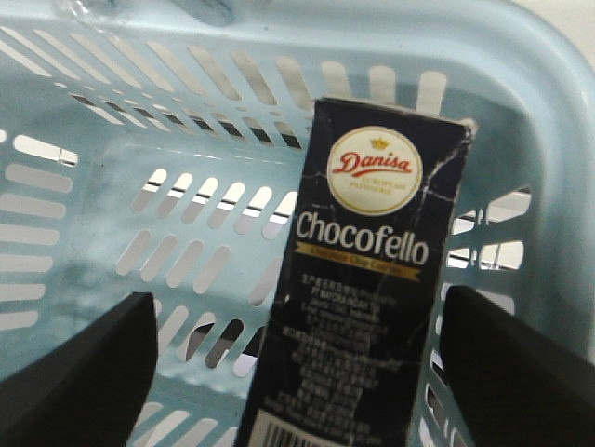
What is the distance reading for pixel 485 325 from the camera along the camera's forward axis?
0.10 m

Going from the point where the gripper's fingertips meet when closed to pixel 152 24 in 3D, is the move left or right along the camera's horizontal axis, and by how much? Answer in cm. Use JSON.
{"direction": "left", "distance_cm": 4.5}

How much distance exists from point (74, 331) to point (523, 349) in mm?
286

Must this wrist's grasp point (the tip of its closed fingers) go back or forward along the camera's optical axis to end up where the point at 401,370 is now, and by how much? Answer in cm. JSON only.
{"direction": "back", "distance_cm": 1.8}

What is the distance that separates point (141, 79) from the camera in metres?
0.20

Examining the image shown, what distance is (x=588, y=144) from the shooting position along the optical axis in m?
0.11

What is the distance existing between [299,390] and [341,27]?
0.314 feet

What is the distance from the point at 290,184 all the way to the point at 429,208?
180mm

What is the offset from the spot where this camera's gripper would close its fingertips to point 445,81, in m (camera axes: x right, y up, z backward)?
(0.044, 0.068, -0.016)

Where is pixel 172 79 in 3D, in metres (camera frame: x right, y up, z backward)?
(-0.051, 0.053, -0.188)

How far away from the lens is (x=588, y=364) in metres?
0.08

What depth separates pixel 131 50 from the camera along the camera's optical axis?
0.17 m

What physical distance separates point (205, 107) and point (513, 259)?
5.93 inches

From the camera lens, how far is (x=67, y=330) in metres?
0.30

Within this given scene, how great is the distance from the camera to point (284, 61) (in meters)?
0.15

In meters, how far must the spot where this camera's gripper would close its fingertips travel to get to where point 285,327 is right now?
0.03

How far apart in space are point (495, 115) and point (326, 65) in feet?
0.17

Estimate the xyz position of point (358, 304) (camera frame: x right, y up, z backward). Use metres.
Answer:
(0.014, -0.022, -0.105)

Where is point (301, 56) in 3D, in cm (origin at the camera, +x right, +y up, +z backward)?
(0.2, 4.8, -14.3)

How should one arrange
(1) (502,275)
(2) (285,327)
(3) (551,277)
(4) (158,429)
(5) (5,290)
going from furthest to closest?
(5) (5,290) > (4) (158,429) > (1) (502,275) > (3) (551,277) > (2) (285,327)

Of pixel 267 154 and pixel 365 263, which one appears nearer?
pixel 365 263

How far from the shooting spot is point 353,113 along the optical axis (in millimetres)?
113

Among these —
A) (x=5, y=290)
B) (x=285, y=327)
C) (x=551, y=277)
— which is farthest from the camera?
(x=5, y=290)

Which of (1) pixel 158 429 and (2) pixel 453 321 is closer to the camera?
(2) pixel 453 321

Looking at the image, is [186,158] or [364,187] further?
[186,158]

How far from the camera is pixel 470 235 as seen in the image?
0.19 metres
